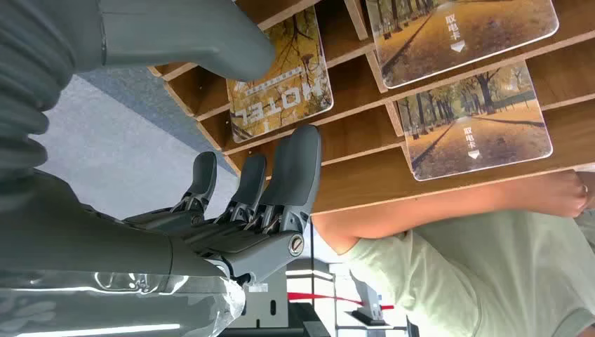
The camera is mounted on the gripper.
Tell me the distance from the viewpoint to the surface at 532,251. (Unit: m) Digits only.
0.530
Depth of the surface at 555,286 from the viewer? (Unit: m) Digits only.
0.516
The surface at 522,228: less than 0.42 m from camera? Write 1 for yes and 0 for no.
0
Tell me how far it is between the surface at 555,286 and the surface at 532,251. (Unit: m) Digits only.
0.063
